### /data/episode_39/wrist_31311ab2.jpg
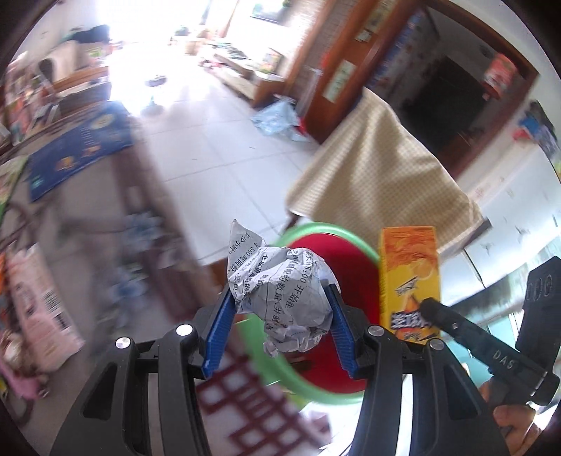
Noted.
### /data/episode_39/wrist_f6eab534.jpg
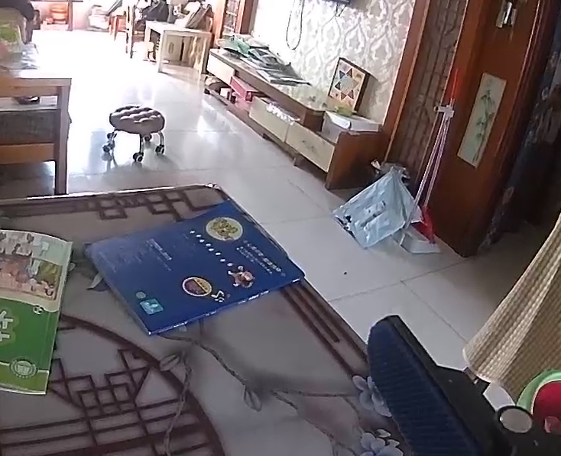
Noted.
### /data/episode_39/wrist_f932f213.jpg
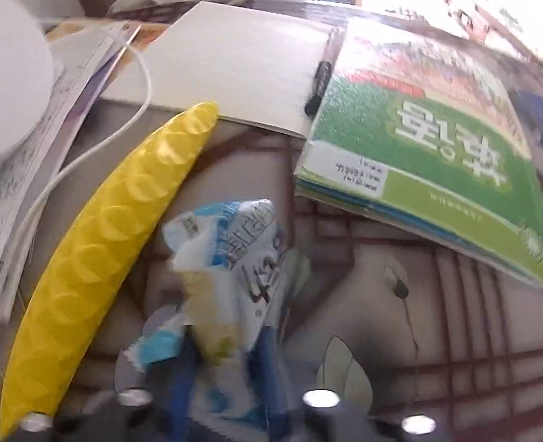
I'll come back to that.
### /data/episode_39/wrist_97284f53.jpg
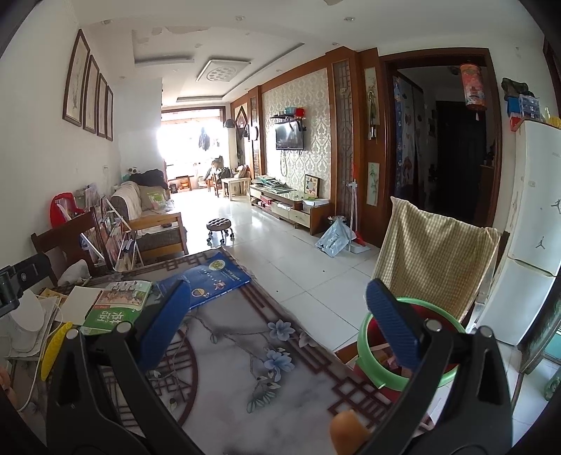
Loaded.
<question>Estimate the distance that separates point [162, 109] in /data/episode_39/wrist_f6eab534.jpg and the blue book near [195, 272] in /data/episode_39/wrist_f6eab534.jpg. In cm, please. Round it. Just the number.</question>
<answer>305</answer>
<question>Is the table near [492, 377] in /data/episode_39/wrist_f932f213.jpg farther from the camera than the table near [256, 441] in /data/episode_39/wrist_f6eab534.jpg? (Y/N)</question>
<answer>N</answer>
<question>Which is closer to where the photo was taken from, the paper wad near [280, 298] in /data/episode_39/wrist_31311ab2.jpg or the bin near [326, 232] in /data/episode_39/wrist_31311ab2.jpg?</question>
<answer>paper wad</answer>
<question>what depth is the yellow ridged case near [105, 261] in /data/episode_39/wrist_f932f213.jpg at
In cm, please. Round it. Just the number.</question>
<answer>12</answer>
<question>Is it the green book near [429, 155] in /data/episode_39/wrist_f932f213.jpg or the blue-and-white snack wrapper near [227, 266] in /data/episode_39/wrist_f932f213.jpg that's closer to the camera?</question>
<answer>blue-and-white snack wrapper</answer>
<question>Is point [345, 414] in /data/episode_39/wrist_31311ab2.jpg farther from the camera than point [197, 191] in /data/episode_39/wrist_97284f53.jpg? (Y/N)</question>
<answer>N</answer>
